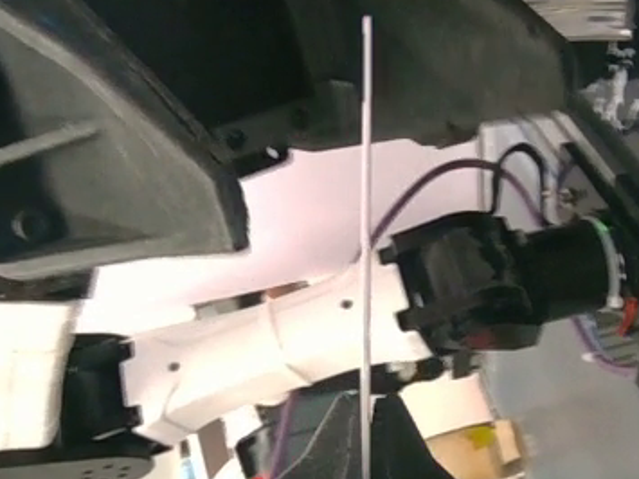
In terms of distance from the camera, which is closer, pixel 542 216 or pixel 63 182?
pixel 63 182

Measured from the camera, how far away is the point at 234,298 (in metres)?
0.825

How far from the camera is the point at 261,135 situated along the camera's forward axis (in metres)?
0.213

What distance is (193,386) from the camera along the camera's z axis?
49.2 centimetres

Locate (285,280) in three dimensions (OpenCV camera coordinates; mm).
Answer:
(-35, 44, 837)

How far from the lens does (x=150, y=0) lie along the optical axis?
0.193 meters

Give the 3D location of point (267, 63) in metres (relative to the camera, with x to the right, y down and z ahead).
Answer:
(-0.013, -0.046, 0.213)

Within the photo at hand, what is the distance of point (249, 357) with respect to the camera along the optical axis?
0.491 metres

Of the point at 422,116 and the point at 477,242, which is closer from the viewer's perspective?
the point at 422,116

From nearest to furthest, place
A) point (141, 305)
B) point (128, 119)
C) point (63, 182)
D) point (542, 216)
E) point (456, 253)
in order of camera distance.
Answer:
point (128, 119) < point (63, 182) < point (456, 253) < point (542, 216) < point (141, 305)

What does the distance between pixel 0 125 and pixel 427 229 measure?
1.175 feet

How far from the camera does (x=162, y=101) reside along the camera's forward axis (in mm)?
125

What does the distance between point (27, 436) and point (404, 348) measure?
9.06 inches

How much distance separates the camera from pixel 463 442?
941 millimetres

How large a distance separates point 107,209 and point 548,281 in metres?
0.384

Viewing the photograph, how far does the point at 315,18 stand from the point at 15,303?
0.719 ft

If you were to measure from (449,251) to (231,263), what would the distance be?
0.372 m

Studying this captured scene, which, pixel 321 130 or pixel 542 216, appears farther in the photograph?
pixel 542 216

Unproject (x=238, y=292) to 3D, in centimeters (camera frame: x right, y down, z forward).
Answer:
(-8.3, 5.7, 82.7)

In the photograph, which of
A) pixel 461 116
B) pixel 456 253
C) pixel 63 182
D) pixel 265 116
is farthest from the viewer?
pixel 456 253

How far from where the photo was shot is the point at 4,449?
47.0 centimetres

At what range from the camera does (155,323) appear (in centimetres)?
80.9

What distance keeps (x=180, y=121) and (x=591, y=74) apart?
0.412 meters
